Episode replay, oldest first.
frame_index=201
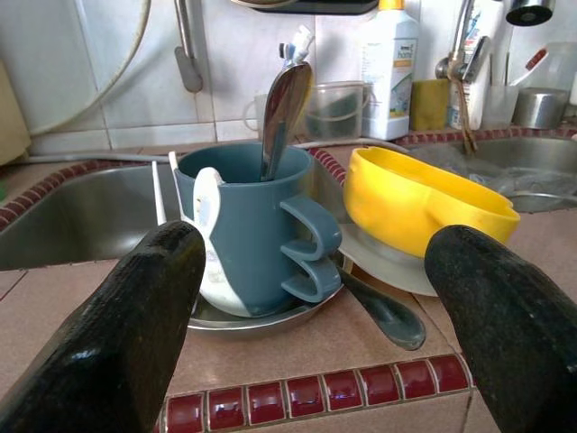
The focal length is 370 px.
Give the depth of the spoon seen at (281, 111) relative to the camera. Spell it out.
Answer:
fifteen centimetres
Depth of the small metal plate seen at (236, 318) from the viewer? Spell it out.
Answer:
twenty-two centimetres
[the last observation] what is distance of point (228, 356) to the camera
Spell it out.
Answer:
twenty centimetres
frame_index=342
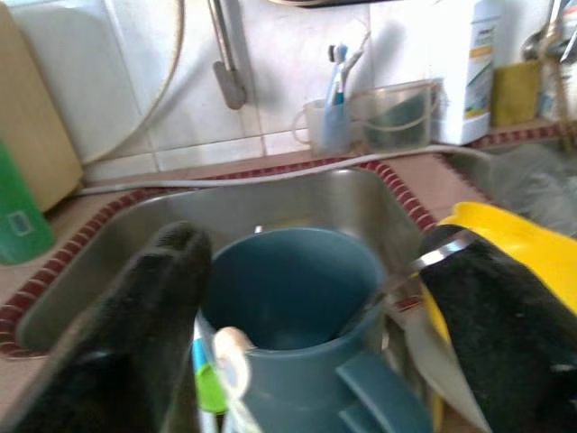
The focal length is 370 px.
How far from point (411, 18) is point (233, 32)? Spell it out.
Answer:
twenty-seven centimetres
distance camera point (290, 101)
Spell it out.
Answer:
fifty-nine centimetres
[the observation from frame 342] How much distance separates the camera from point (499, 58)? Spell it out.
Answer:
fifty-seven centimetres
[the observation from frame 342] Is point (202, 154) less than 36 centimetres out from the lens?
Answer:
no
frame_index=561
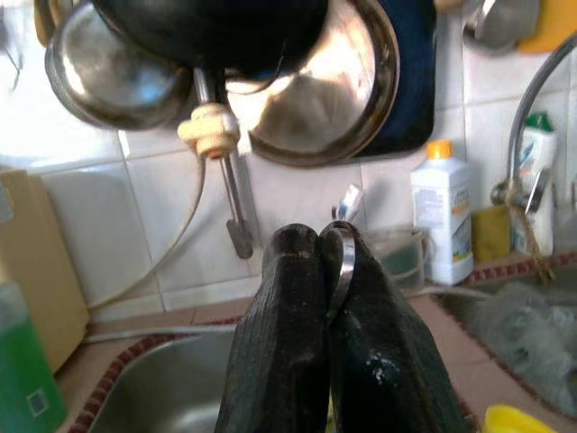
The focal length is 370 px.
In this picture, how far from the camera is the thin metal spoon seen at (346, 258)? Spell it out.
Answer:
eight centimetres
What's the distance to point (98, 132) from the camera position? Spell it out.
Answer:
fifty-seven centimetres
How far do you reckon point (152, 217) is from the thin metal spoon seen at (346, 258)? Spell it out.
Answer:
fifty-eight centimetres
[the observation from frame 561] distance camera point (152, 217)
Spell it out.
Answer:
sixty centimetres
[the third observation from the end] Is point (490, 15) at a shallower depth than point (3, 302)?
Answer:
no
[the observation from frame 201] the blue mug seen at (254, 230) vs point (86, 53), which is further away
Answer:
point (86, 53)
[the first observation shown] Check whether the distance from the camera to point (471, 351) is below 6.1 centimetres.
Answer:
no
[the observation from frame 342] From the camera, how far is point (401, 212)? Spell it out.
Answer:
forty-one centimetres
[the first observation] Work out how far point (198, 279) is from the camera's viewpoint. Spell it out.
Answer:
ten centimetres
